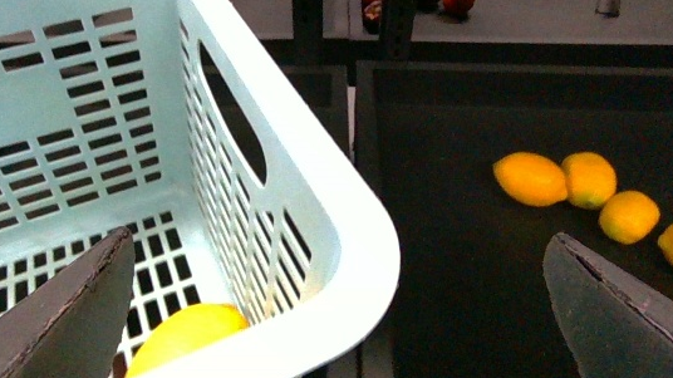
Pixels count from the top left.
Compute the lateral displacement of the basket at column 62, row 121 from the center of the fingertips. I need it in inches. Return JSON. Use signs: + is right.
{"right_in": -6.5}
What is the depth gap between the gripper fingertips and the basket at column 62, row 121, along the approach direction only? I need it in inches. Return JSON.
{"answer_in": 8.5}
